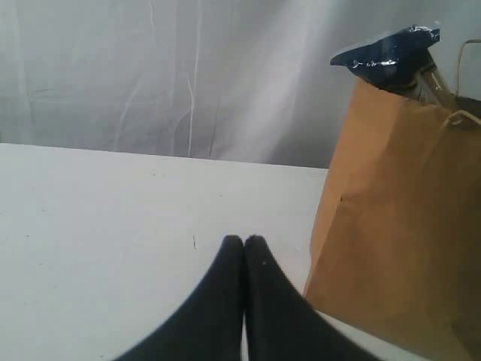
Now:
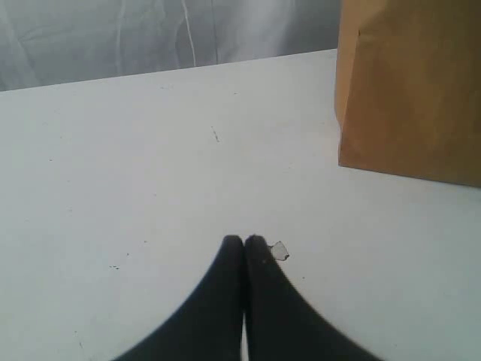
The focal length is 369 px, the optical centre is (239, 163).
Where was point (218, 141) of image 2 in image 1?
[195, 248]
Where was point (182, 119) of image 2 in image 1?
[165, 215]
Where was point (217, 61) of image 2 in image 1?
[210, 155]
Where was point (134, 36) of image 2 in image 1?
[139, 116]
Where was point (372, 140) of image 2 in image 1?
[338, 290]
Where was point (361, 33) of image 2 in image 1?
[342, 199]
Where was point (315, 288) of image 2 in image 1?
out of view
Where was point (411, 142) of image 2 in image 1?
[373, 303]
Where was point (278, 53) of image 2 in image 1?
[268, 160]
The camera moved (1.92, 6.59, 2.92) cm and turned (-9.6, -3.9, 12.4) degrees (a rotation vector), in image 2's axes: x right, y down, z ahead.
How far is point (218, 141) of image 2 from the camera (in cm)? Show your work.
Same point in image 1: (195, 248)
Lens distortion: small
With the camera's turn undone = (195, 248) rotated by (9.6, 3.9, -12.4) degrees = (233, 189)
Parallax in y = 189 - 141 = 48 px
Pixels from centre = 189 - 163 = 26 px
Depth = (focal length × move down - pixels from centre × move ahead) / parallax = (369 × 6.59 - 26 × 2.92) / 48 = (2431.71 - 75.92) / 48 = 2355.79 / 48 = 49.1 cm
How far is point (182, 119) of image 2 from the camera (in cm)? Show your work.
Same point in image 1: (165, 215)
Lens distortion: small
With the camera's turn undone = (165, 215) rotated by (9.6, 3.9, -12.4) degrees = (197, 165)
Parallax in y = 165 - 119 = 46 px
Pixels from centre = 165 - 163 = 2 px
Depth = (focal length × move down - pixels from centre × move ahead) / parallax = (369 × 6.59 - 2 × 2.92) / 46 = (2431.71 - 5.84) / 46 = 2425.87 / 46 = 52.7 cm
